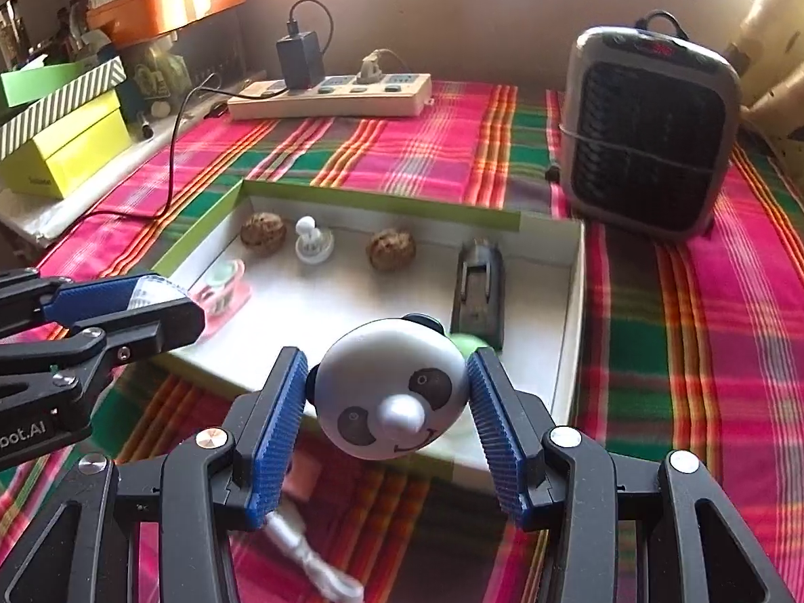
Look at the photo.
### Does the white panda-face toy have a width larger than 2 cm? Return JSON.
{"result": true}

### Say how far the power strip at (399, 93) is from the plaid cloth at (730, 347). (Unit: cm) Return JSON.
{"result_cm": 37.6}

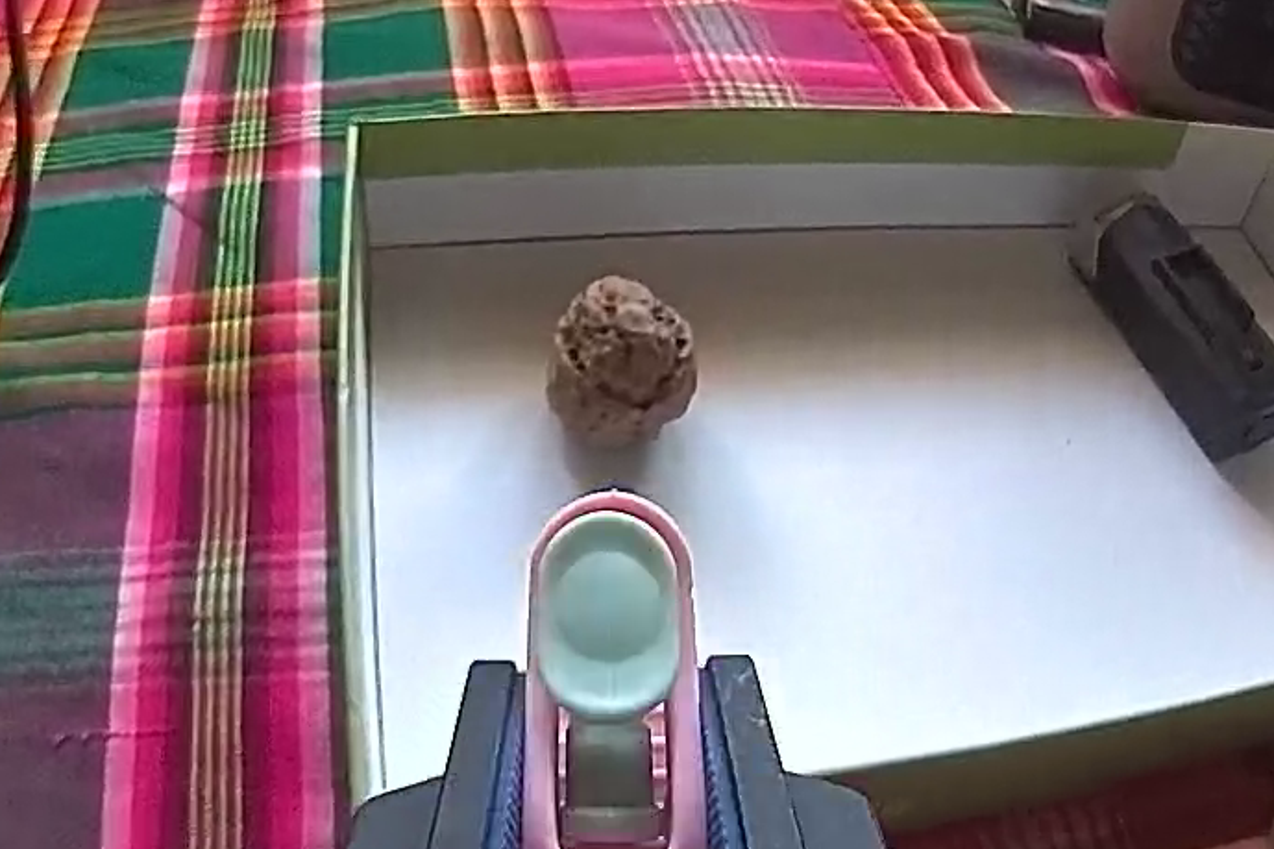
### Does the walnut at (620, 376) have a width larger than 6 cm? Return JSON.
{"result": false}

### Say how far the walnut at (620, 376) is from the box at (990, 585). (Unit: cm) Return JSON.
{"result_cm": 7.9}

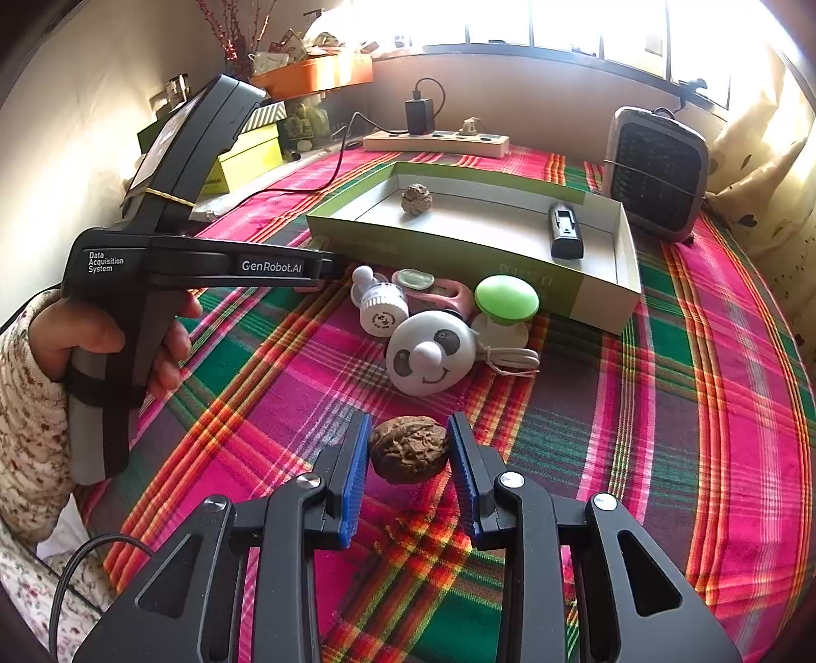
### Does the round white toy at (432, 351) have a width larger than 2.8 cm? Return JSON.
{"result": true}

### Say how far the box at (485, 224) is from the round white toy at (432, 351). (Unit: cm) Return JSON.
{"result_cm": 16.8}

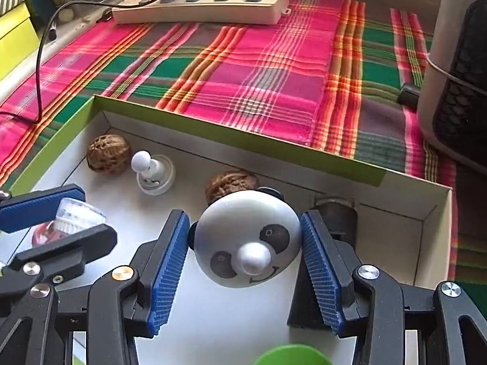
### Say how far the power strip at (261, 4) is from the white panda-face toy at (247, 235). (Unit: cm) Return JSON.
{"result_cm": 27.0}

